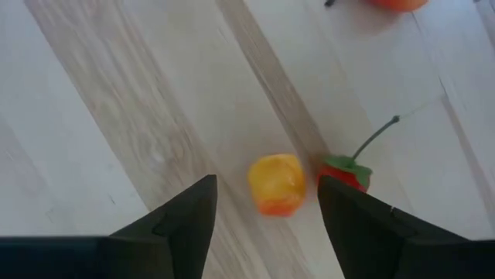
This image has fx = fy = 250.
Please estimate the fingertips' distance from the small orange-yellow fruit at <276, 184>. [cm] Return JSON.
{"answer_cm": 0.5}
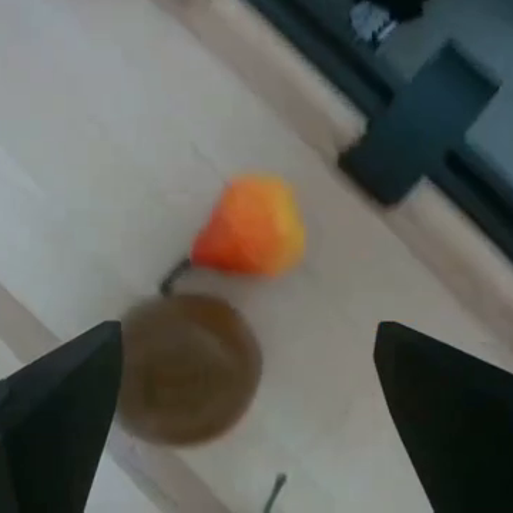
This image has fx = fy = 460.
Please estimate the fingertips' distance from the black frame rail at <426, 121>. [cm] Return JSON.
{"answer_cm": 9.7}
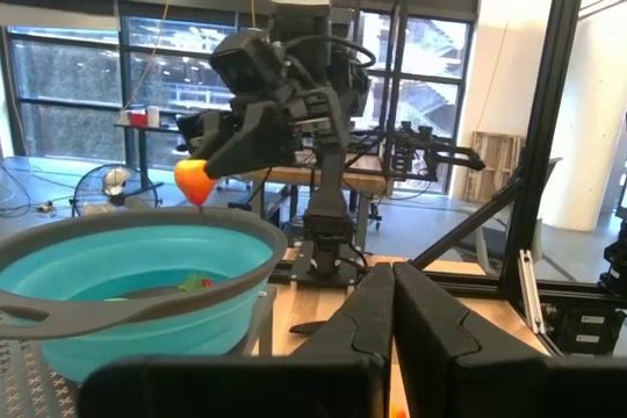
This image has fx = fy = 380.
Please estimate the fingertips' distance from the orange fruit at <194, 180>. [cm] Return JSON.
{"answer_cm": 23.2}
